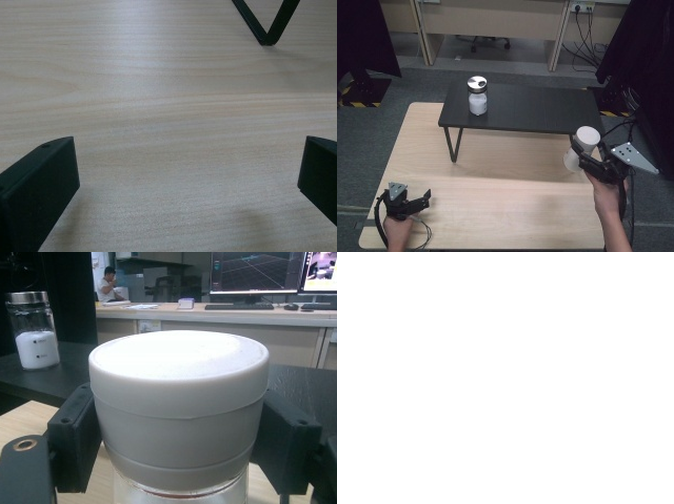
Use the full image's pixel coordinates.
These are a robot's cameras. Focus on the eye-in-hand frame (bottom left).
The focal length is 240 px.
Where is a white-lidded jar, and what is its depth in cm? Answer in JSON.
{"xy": [180, 413], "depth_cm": 5.9}
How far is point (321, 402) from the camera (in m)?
0.22
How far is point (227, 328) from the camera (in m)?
1.39
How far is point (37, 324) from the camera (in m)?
0.32
